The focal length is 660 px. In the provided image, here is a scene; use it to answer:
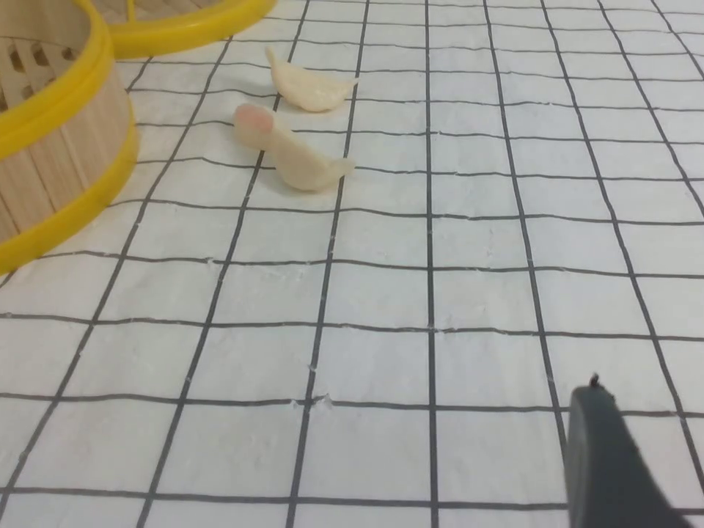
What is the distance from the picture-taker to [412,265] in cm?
31.5

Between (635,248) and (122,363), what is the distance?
24.0cm

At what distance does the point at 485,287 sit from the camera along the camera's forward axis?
0.302 metres

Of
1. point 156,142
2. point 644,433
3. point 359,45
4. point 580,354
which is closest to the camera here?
point 644,433

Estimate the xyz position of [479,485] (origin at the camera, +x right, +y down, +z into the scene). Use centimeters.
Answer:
(4.5, 7.8, 23.0)

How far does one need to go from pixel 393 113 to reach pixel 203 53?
151 mm

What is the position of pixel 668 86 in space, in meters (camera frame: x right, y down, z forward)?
(0.213, -0.120, 0.436)

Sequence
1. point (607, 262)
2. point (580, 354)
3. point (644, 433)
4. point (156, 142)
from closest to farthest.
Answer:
point (644, 433)
point (580, 354)
point (607, 262)
point (156, 142)

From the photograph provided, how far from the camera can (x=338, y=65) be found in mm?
465

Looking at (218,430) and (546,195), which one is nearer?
(218,430)

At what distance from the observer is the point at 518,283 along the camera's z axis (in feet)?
0.993

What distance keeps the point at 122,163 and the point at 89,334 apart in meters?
0.112

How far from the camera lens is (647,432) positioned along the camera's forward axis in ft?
0.794

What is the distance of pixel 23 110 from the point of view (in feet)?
0.982

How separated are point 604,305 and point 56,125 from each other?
0.847ft

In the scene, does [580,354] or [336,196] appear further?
[336,196]

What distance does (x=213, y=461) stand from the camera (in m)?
0.242

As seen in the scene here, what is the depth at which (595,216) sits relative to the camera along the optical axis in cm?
33.7

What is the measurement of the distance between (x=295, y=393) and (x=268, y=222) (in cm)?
10.9

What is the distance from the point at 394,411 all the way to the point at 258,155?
19.1cm

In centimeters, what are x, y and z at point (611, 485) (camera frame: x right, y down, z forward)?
(3.3, 2.8, 8.1)

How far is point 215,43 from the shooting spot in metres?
0.487

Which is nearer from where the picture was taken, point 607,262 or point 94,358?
point 94,358
